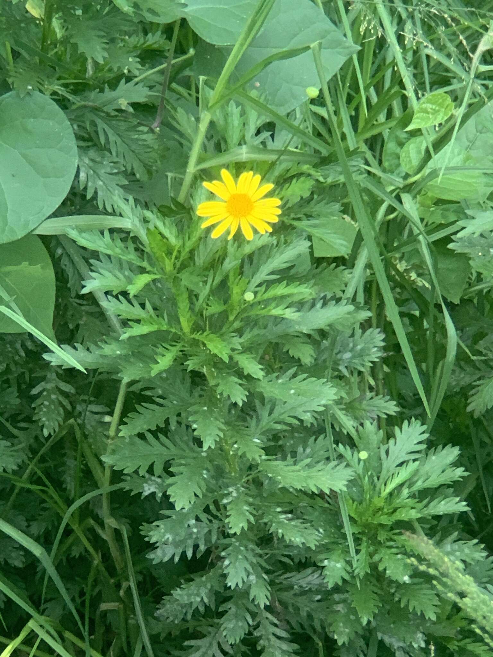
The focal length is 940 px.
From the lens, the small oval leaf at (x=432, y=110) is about 0.686 meters away.
